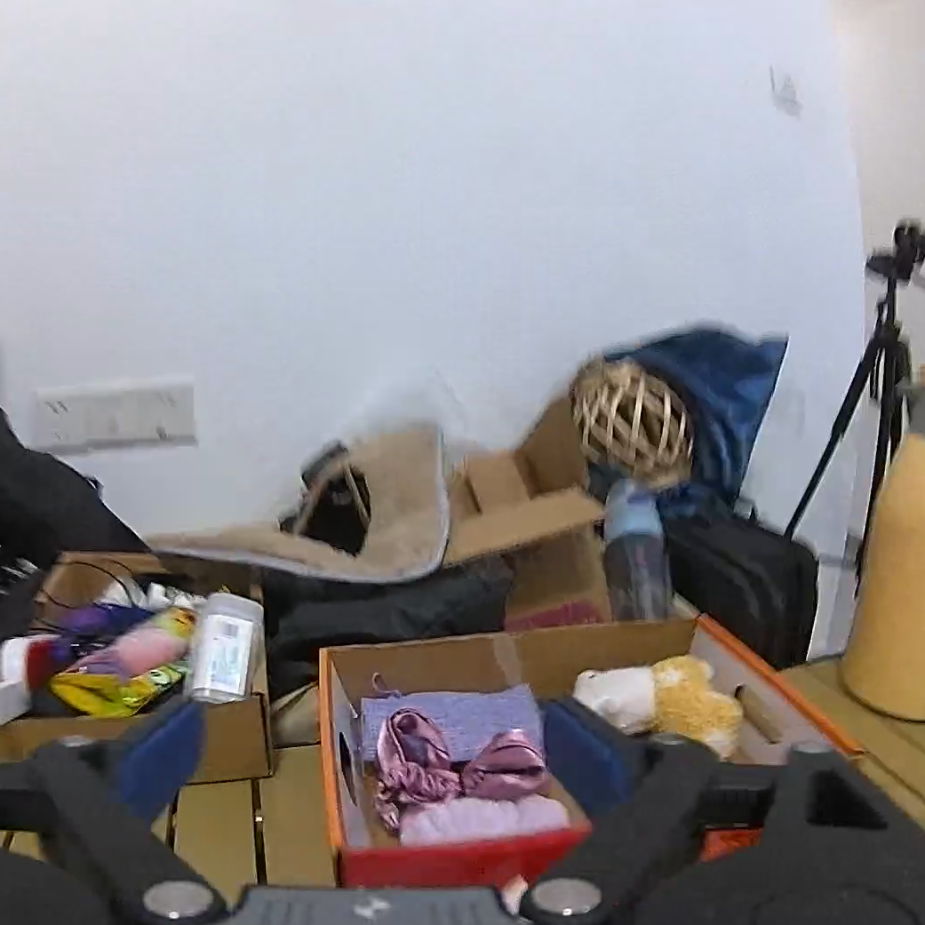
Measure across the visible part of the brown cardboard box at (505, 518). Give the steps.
True span ≈ 15.3 cm
Edge pixels: (452, 524), (602, 508)
Span in the image = √((602 - 452)² + (524 - 508)²) = 151 px
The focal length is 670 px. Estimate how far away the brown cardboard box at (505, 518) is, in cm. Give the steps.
Distance = focal length × true span / span in the image = 670 × 15.3 / 151 = 67.9 cm
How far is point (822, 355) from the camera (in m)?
1.110
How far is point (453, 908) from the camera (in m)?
0.058
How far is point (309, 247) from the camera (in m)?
0.906
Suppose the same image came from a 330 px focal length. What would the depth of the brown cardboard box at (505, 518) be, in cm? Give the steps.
Distance = focal length × true span / span in the image = 330 × 15.3 / 151 = 33.4 cm
